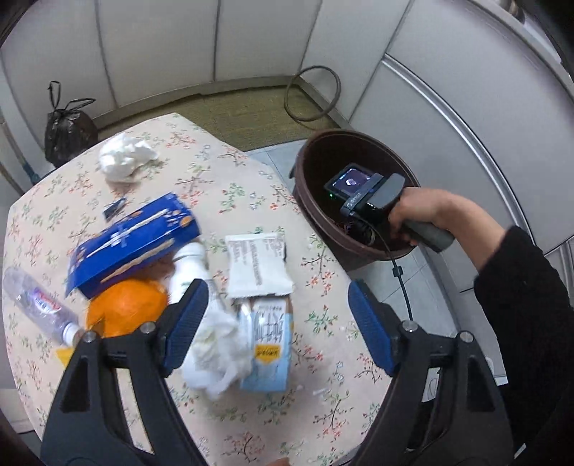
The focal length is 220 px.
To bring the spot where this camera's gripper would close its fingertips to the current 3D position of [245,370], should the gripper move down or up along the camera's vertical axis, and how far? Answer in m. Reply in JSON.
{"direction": "down", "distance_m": 0.079}

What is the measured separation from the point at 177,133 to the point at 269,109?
1.893 feet

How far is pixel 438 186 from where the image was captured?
1.620 feet

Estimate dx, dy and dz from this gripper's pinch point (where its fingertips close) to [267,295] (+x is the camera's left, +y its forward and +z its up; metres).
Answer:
(0.011, 0.094, -0.037)

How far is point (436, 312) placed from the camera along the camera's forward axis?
0.559 m

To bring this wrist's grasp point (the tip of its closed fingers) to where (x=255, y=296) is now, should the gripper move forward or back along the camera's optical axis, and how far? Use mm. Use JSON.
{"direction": "forward", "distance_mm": 91}

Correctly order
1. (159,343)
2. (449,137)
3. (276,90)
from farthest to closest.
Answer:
(276,90)
(449,137)
(159,343)

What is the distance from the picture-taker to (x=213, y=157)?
329 millimetres

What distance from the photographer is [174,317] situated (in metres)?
0.081

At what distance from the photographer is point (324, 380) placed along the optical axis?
21.8 centimetres

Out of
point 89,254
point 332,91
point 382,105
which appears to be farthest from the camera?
point 332,91

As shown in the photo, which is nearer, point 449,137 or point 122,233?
point 122,233

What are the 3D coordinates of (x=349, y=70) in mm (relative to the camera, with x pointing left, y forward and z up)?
(-256, 603, 556)

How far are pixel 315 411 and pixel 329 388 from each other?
3.7 cm

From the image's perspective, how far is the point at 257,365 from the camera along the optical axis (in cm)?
19.1

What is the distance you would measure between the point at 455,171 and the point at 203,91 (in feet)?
3.020

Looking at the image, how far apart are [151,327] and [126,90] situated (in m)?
0.857

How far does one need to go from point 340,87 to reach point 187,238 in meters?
0.751

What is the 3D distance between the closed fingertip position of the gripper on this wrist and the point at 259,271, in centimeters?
9.9

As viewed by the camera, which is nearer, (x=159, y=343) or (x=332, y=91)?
(x=159, y=343)

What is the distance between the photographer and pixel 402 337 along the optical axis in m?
0.068

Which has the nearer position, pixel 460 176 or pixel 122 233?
pixel 122 233

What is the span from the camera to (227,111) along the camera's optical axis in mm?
755

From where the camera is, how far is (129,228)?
0.695 ft

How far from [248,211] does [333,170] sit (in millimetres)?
257

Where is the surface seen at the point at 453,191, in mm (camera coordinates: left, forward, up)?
(-478, 452, 96)

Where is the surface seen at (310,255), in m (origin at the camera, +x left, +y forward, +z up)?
(-0.043, 0.286, -0.037)
